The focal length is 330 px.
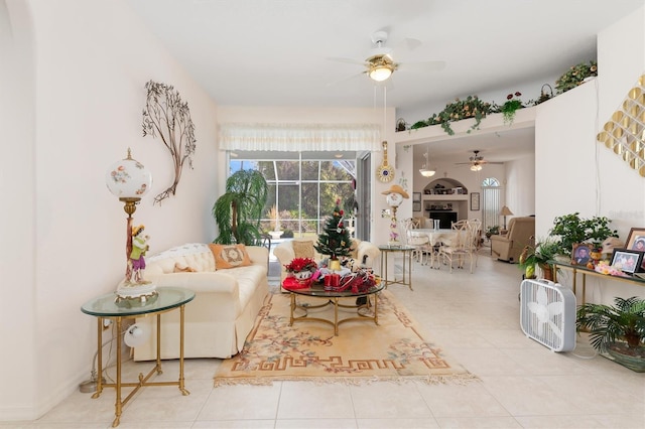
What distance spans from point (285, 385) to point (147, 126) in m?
2.80

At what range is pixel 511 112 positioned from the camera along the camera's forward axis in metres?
4.72

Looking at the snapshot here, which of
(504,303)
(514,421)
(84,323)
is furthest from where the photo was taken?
(504,303)

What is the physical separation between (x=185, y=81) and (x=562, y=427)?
5.06m

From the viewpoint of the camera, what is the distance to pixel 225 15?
10.2 ft

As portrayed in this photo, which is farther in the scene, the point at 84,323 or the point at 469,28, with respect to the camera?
the point at 469,28

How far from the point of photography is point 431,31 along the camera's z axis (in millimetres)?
3420

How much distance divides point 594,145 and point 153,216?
191 inches

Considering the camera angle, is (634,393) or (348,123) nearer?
(634,393)

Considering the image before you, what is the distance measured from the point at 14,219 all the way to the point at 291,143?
13.7ft

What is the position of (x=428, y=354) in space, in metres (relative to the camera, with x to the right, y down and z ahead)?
(0.92, 1.21, 2.82)

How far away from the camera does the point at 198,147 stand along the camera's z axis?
15.9ft

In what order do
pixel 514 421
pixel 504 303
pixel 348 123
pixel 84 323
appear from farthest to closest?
1. pixel 348 123
2. pixel 504 303
3. pixel 84 323
4. pixel 514 421

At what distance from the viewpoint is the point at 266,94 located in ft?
17.0

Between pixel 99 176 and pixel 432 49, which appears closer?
pixel 99 176

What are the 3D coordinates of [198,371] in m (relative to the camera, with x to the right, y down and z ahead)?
(-0.98, 1.23, 2.57)

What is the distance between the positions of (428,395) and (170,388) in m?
1.81

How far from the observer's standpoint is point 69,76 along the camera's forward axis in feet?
7.45

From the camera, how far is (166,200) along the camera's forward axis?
3.79 m

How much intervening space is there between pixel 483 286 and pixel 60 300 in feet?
17.8

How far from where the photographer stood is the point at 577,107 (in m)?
3.81

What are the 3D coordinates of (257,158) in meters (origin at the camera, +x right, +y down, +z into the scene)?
(-1.39, -1.19, 6.96)

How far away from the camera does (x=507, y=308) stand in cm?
416
